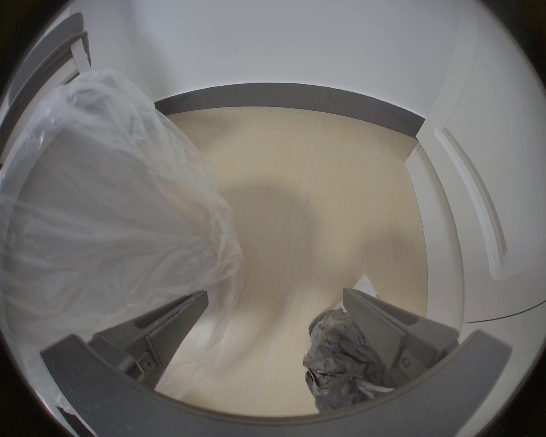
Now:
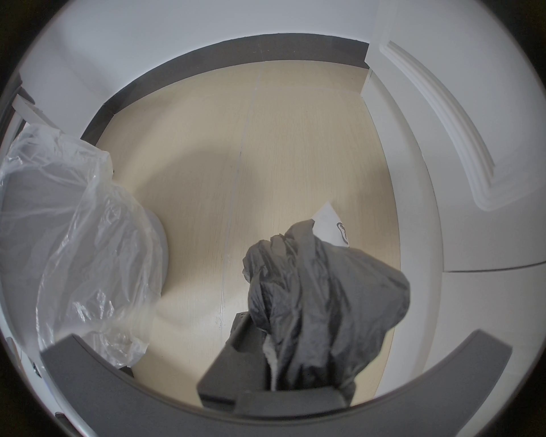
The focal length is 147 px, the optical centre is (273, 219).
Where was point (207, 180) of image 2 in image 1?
[273, 219]
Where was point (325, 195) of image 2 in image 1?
[377, 256]
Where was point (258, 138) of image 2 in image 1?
[323, 190]
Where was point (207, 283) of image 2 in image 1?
[259, 322]
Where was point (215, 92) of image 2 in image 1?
[279, 131]
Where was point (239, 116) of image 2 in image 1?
[305, 163]
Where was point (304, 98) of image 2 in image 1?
[361, 159]
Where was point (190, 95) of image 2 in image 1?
[252, 126]
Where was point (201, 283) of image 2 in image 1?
[252, 321]
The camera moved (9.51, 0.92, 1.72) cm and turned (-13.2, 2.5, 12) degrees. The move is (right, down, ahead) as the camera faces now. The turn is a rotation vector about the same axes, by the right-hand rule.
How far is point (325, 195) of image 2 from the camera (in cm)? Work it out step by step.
In image 1: (377, 256)
Lens distortion: too large to triangulate
Depth by eye ≈ 21.0 cm
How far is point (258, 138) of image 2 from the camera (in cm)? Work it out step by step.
In image 1: (323, 190)
Lens distortion: too large to triangulate
Depth by eye ≈ 24.6 cm
